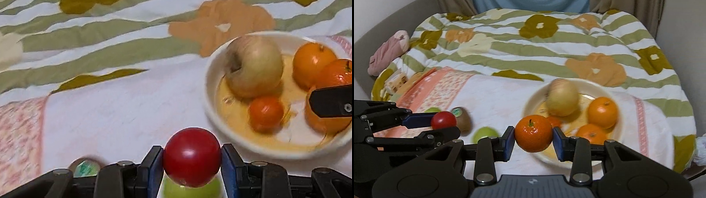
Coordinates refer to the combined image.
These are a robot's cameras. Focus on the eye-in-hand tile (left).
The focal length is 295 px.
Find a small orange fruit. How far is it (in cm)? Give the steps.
Location: (265, 112)
Edges: (248, 117), (284, 113)
Span in the image = √((284 − 248)² + (117 − 113)²) = 36 px
True span ≈ 3.9 cm
Distance = focal length × true span / span in the image = 295 × 3.9 / 36 = 32.0 cm
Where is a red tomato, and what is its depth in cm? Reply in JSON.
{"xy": [192, 156], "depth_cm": 13.9}
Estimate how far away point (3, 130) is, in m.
0.344
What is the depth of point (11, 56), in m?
0.728
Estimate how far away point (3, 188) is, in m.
0.282
